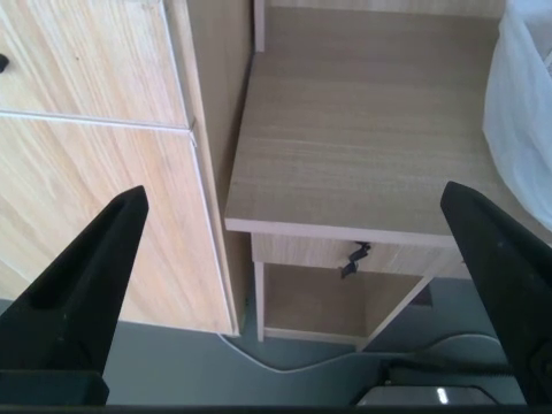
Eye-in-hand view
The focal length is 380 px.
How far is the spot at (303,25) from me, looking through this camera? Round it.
68 cm

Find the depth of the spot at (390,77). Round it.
61 cm

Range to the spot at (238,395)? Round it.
98 cm

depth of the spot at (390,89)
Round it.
59 cm

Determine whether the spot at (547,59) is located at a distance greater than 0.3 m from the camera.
yes

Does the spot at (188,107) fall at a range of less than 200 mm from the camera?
no

